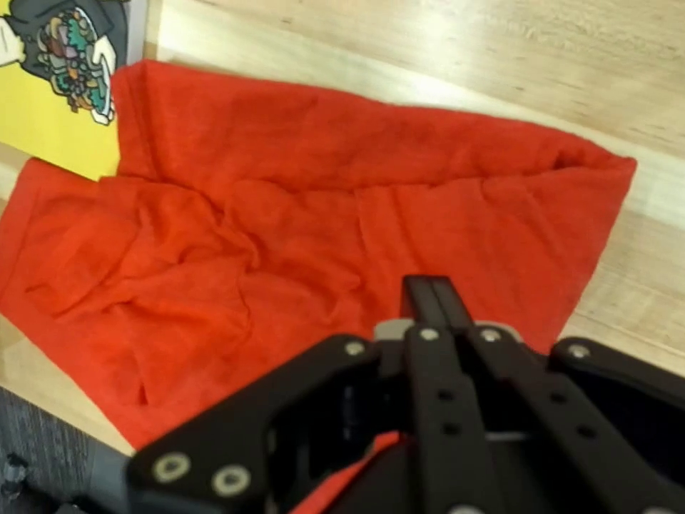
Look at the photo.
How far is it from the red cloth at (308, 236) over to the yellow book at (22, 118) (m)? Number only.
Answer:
0.204
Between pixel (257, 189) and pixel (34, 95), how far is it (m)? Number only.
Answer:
0.157
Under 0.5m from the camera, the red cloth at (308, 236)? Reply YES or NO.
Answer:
YES.
